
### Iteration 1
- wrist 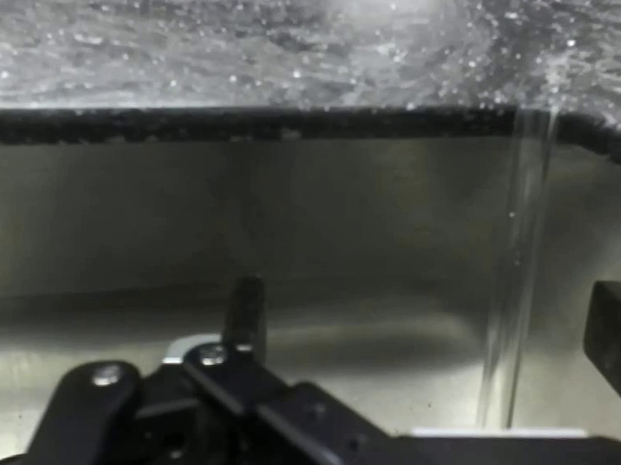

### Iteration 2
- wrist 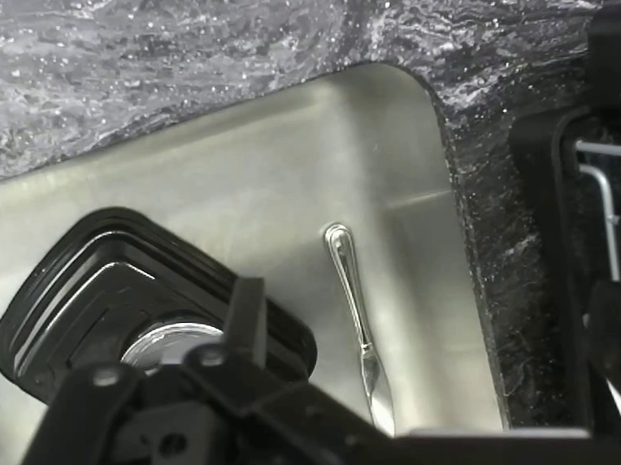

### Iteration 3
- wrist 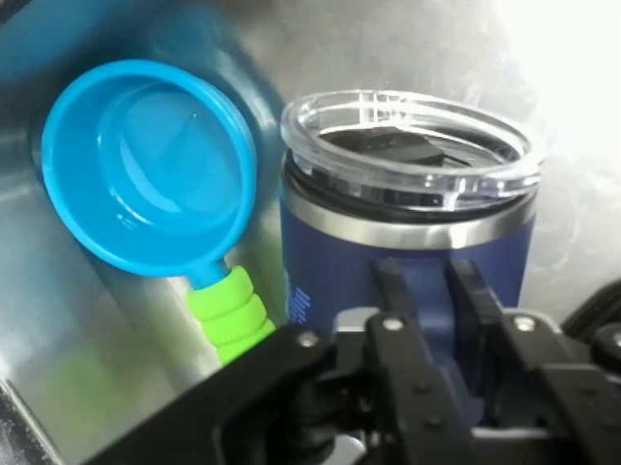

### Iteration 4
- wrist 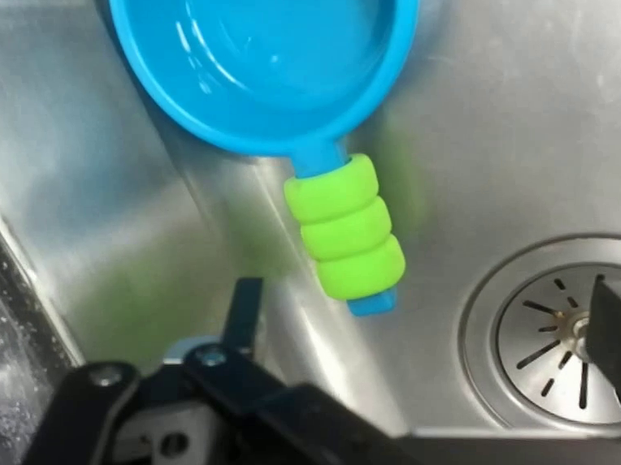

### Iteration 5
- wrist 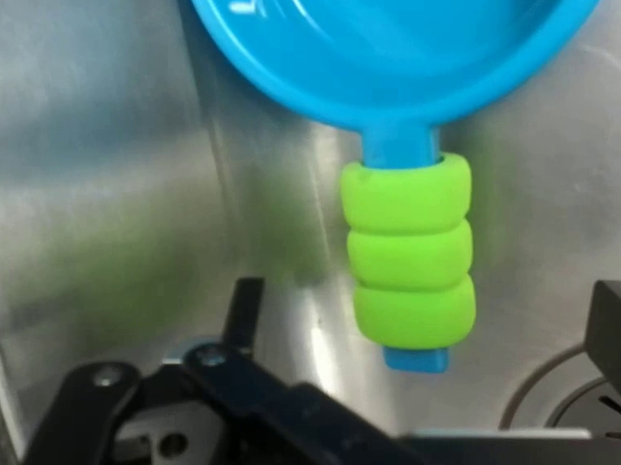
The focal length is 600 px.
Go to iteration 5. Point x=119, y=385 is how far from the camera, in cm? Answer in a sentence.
Point x=119, y=385 is at a depth of 10.5 cm.

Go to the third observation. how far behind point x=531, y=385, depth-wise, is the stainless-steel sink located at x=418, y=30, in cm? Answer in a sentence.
The extra depth of the stainless-steel sink located at x=418, y=30 over point x=531, y=385 is 20.5 cm.

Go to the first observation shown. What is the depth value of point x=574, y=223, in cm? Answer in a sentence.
Looking through the camera, point x=574, y=223 is about 16.6 cm away.

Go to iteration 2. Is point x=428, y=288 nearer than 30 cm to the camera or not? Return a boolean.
False

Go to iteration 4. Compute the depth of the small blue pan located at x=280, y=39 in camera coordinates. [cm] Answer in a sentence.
By my estimate, the small blue pan located at x=280, y=39 is 26.1 cm from the camera.

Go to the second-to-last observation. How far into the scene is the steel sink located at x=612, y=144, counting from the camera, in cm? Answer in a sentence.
Measured from the camera, the steel sink located at x=612, y=144 is 23.6 cm away.

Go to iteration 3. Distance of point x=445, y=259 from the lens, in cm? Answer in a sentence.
The camera depth at point x=445, y=259 is 17.7 cm.

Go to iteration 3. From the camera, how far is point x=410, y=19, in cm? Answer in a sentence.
The camera depth at point x=410, y=19 is 30.8 cm.

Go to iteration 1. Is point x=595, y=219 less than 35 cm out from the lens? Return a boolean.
True

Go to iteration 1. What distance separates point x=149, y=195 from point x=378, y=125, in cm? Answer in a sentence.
The distance from point x=149, y=195 to point x=378, y=125 is 6.6 cm.

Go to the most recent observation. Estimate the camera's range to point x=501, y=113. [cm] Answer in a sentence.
From where the picture was taken, point x=501, y=113 is about 19.4 cm away.

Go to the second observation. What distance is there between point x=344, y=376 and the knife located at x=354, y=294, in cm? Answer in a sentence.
The straight-line distance between point x=344, y=376 and the knife located at x=354, y=294 is 7.6 cm.

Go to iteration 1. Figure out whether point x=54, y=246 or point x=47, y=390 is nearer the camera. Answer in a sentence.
Between point x=47, y=390 and point x=54, y=246, the lens is nearest to point x=54, y=246.

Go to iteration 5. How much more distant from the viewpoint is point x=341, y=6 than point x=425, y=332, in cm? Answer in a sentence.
The depth offset of point x=341, y=6 relative to point x=425, y=332 is 2.8 cm.

